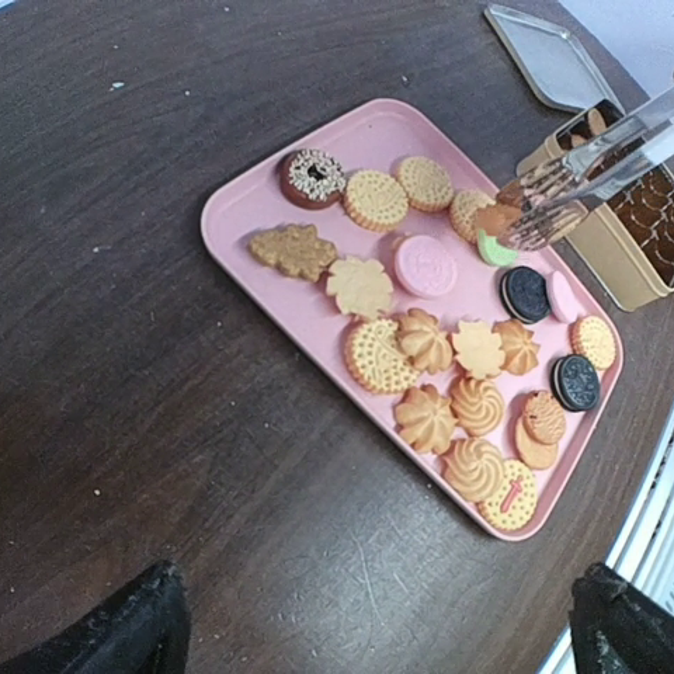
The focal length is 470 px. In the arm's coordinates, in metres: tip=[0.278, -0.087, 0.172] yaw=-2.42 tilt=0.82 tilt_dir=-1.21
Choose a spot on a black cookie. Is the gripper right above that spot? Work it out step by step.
Black cookie: pixel (524, 288)
Going straight down, the gripper lands at: (270, 540)
Gap right in the image: about 0.177 m
Gap up in the image: about 0.180 m
Image right, in the arm's axes = (cos(yaw), sin(yaw)) = (cos(-2.42), sin(-2.42)) = (-0.751, -0.661)
Image up, in the arm's axes = (-sin(yaw), cos(yaw)) = (0.661, -0.751)
Move = gap right * image right + gap up * image up = 0.177 * (-0.751, -0.661) + 0.180 * (0.661, -0.751) = (-0.014, -0.252) m
New position = tip + move = (0.278, -0.087) + (-0.014, -0.252) = (0.264, -0.339) m
Distance to move = sqrt((-0.014)^2 + (-0.252)^2) = 0.252 m
Lined up (within 0.02 m)? 0.252 >= 0.02, so no
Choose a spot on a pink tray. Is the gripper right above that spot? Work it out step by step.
Pink tray: pixel (384, 132)
Going straight down, the gripper lands at: (270, 540)
Gap right in the image: about 0.063 m
Gap up in the image: about 0.302 m
Image right, in the arm's axes = (cos(yaw), sin(yaw)) = (cos(-2.42), sin(-2.42)) = (-0.751, -0.661)
Image up, in the arm's axes = (-sin(yaw), cos(yaw)) = (0.661, -0.751)
Move = gap right * image right + gap up * image up = 0.063 * (-0.751, -0.661) + 0.302 * (0.661, -0.751) = (0.152, -0.268) m
New position = tip + move = (0.278, -0.087) + (0.152, -0.268) = (0.430, -0.355) m
Distance to move = sqrt(0.152^2 + (-0.268)^2) = 0.308 m
Lined up (within 0.02 m)? 0.308 >= 0.02, so no
